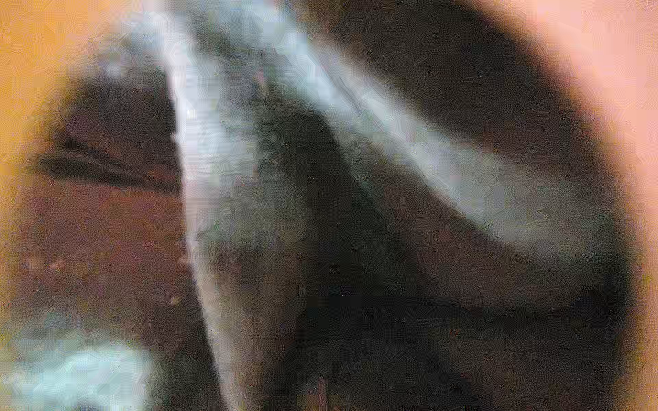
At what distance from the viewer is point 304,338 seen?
7.7 cm

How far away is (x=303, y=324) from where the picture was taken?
78 mm

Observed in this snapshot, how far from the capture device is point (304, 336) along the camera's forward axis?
7.7cm

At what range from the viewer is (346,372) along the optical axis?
0.066 meters

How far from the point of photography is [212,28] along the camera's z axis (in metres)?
0.058

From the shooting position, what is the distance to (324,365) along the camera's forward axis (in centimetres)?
6.8

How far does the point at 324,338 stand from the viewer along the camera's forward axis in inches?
2.99
